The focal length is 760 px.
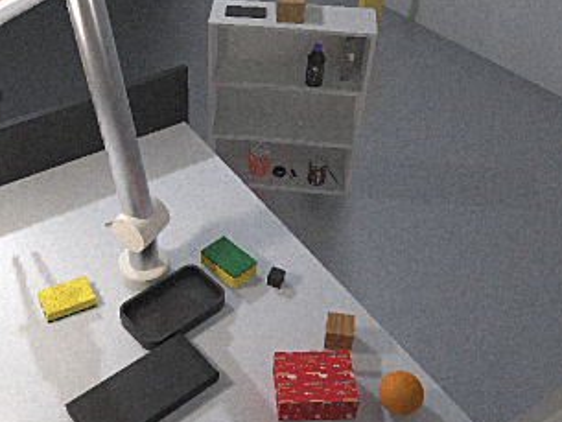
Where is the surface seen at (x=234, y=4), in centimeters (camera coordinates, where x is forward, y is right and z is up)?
(267.1, -16.5, 73.1)

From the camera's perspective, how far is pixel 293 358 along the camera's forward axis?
131.0 centimetres

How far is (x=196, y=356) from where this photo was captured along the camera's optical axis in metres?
1.329

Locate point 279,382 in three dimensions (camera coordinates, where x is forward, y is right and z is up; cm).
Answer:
(127.2, -0.5, -28.5)

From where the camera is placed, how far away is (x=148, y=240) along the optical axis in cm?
137.3

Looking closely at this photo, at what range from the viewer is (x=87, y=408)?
123.6cm

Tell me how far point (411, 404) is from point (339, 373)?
4.89 inches

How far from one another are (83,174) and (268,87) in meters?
1.174

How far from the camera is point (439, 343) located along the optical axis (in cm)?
257.5

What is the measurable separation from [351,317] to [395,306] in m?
1.316

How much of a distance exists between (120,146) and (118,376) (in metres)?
0.395

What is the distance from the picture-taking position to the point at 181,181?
1.703 m

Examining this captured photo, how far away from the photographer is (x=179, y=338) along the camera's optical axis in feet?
4.446

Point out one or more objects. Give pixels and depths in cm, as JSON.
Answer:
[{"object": "tray", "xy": [172, 306], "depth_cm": 143.5}, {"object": "sponge", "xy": [67, 299], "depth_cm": 139.6}, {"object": "box", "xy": [314, 386], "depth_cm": 127.3}, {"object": "block", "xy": [339, 332], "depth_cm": 136.7}]

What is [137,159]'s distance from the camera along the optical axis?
129.7cm
